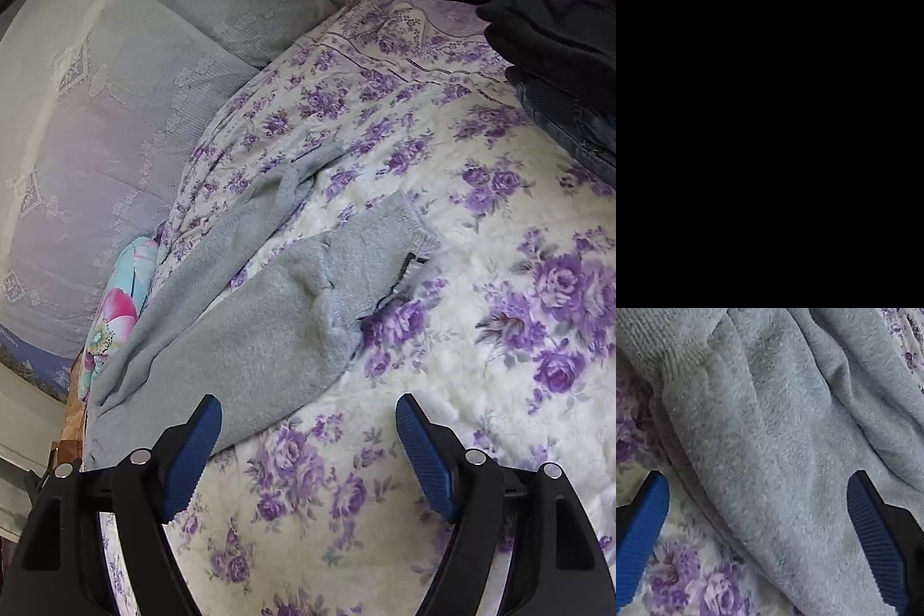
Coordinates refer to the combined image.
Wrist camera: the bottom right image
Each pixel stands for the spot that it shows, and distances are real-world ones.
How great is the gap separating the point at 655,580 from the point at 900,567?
83mm

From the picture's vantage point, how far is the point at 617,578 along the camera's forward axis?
0.07 m

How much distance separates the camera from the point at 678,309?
0.12 metres

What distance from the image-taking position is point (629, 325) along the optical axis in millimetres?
106

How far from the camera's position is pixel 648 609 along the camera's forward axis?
4.22 inches

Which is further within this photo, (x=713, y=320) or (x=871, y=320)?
(x=871, y=320)

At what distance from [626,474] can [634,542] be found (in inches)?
1.62

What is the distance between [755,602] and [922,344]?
0.58 m

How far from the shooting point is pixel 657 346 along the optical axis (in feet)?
0.37

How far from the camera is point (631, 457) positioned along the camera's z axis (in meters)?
0.12

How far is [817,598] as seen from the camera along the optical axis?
0.14m

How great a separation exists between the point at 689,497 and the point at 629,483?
0.089 feet

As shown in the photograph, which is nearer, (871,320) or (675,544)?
(675,544)

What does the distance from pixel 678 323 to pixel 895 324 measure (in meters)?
0.53

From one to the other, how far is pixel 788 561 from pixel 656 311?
11.0 centimetres

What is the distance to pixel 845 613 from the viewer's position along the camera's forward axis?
0.16 metres

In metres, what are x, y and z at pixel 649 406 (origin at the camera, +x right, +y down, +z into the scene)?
(-0.051, -0.022, 0.133)

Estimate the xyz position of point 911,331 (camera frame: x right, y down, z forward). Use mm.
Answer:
(261, -227, 535)

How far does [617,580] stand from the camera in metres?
0.07

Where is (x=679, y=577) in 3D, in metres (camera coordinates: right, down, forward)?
(-0.034, 0.046, 0.120)
